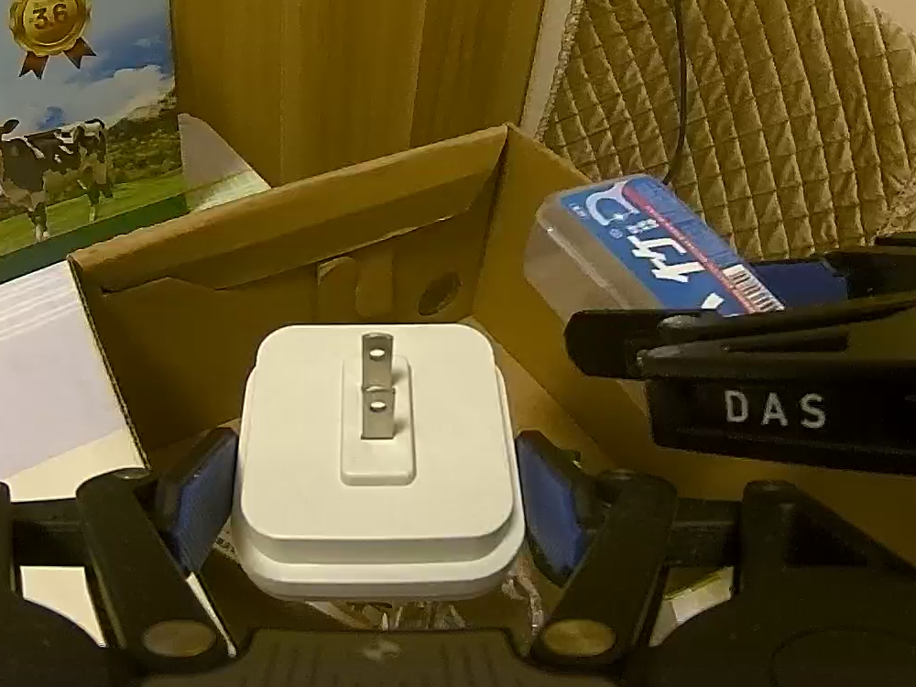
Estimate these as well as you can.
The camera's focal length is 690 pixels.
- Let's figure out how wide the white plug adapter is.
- Looks like 2.2 inches.
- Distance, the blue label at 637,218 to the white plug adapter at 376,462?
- It's about 4.6 inches.
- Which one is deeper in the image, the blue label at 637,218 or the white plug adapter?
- It would be the blue label.
